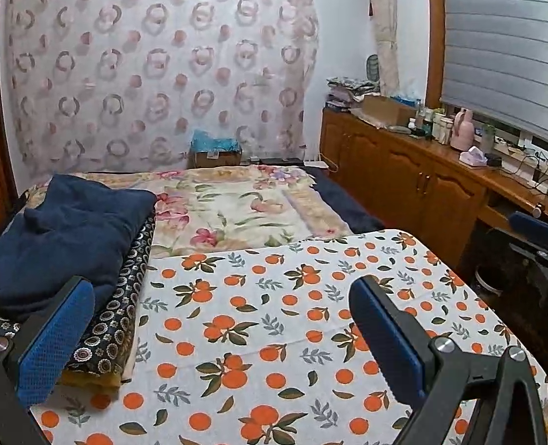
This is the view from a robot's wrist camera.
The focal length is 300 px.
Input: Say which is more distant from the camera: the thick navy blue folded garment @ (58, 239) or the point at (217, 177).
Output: The point at (217, 177)
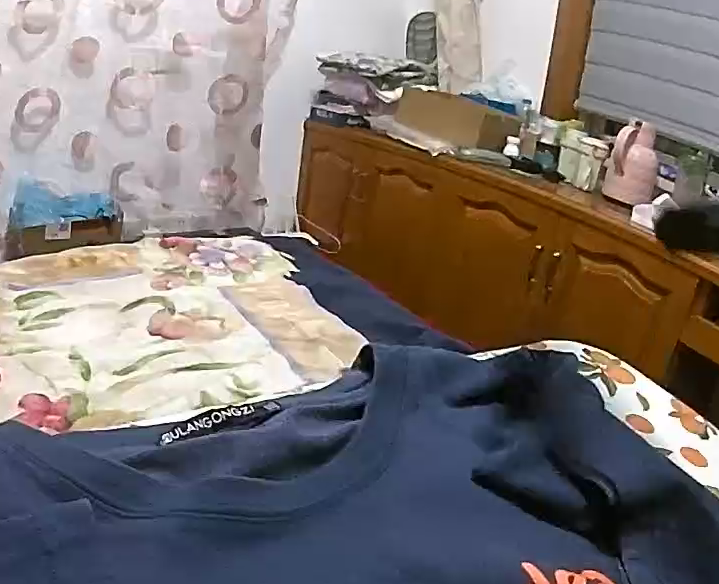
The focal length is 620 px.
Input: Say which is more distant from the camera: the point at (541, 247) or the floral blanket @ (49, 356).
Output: The point at (541, 247)
